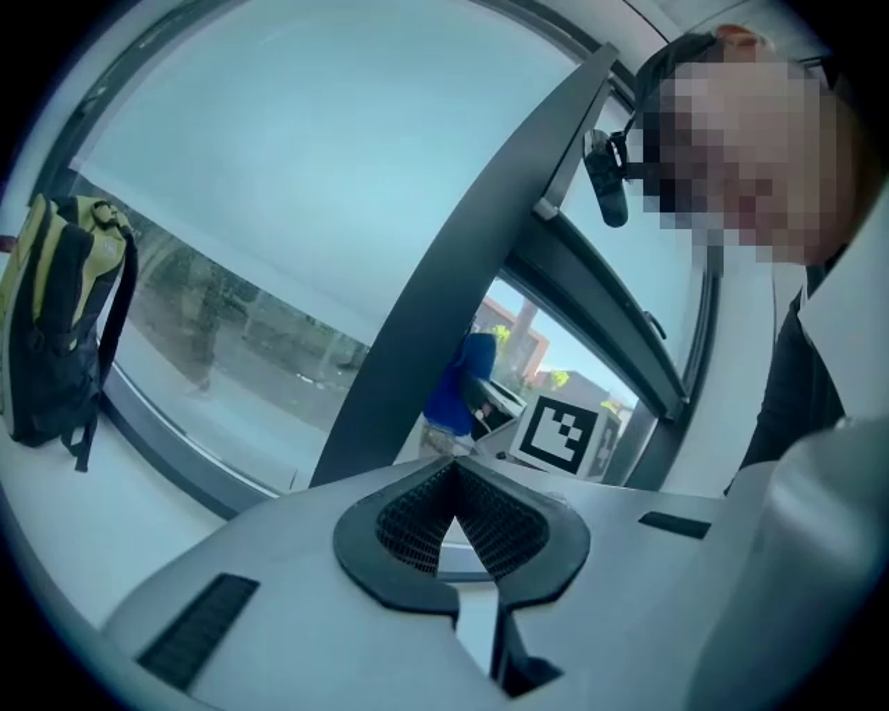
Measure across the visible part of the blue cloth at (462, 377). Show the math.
True size ~ 13.6 cm
Edges: (444, 428), (478, 334)
Apparent size = sqrt((478 - 444)**2 + (428 - 334)**2) = 100 px
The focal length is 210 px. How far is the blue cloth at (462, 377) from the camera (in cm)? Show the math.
Depth = focal length * true size / apparent size = 210 * 13.6 / 100 = 28.6 cm
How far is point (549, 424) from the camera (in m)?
0.158
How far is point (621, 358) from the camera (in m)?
0.416
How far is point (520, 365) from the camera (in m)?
0.427
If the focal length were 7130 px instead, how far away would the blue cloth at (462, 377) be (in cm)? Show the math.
Depth = focal length * true size / apparent size = 7130 * 13.6 / 100 = 969.7 cm
